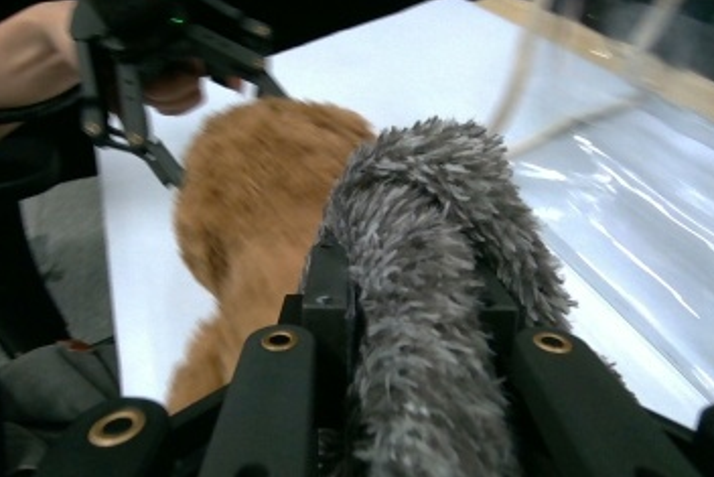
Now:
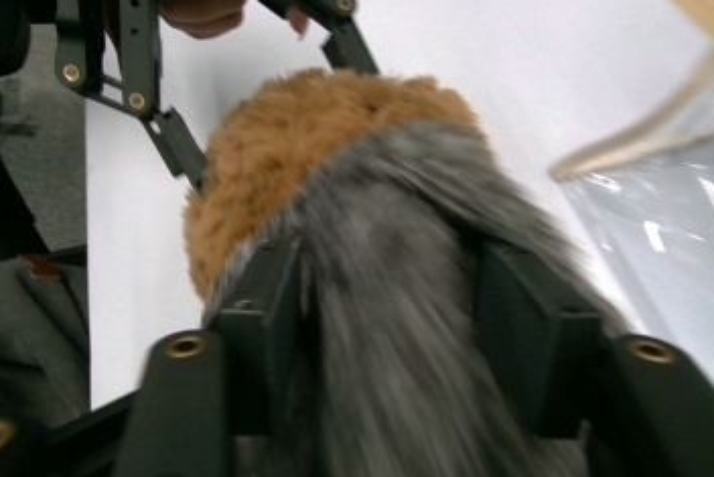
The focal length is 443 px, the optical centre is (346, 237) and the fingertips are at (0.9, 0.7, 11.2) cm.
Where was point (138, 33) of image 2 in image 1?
[133, 99]
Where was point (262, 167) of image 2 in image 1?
[224, 168]
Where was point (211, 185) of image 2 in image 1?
[190, 185]
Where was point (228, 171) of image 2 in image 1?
[199, 175]
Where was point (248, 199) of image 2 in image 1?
[219, 192]
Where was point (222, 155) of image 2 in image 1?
[194, 166]
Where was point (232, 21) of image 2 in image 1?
[194, 98]
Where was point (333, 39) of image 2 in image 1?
[259, 85]
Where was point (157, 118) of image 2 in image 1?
[150, 149]
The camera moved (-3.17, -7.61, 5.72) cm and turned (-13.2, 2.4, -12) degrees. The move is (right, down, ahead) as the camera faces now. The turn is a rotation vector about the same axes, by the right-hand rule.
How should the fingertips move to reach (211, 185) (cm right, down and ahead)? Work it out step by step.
Same point in image 1: (190, 185)
Lens distortion: small
Corrected for the turn = (190, 185) rotated by (13.2, -2.4, 12) degrees = (185, 39)
Shift in y = 39 - 185 = -146 px
Pixels from centre = 39 - 237 = -198 px
Depth = (focal length · move down - pixels from centre · move ahead) / shift = (443 · (-7.61) - (-198) · 5.72) / (-146) = (-3371.23 - (-1132.56)) / (-146) = -2238.67 / (-146) = 15.3 cm
Right of the camera = (x - centre x) · depth / focal length = (211 - 346) · 15.3 / 443 = -4.7 cm
Down from the camera = (y - centre y) · depth / focal length = (185 - 237) · 15.3 / 443 = -1.8 cm
Offset = (right, down, depth) - fingertips = (-4.7, -1.8, 15.3) - (0.9, 0.7, 11.2) = (-5.6, -2.5, 4.1) cm
If I closed now, would that point be between the fingertips? no
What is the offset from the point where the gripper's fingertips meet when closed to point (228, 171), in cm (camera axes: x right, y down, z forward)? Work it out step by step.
Same point in image 1: (199, 175)
Lens distortion: small
Corrected for the turn = (199, 175) rotated by (13.2, -2.4, 12) degrees = (196, 30)
Shift in y = 30 - 171 = -141 px
Pixels from centre = 30 - 237 = -207 px
Depth = (focal length · move down - pixels from centre · move ahead) / shift = (443 · (-7.61) - (-207) · 5.72) / (-141) = (-3371.23 - (-1184.04)) / (-141) = -2187.19 / (-141) = 15.5 cm
Right of the camera = (x - centre x) · depth / focal length = (228 - 346) · 15.5 / 443 = -4.1 cm
Down from the camera = (y - centre y) · depth / focal length = (171 - 237) · 15.5 / 443 = -2.3 cm
Offset = (right, down, depth) - fingertips = (-4.1, -2.3, 15.5) - (0.9, 0.7, 11.2) = (-5.0, -3.0, 4.3) cm
If I closed now, would that point be between the fingertips? no
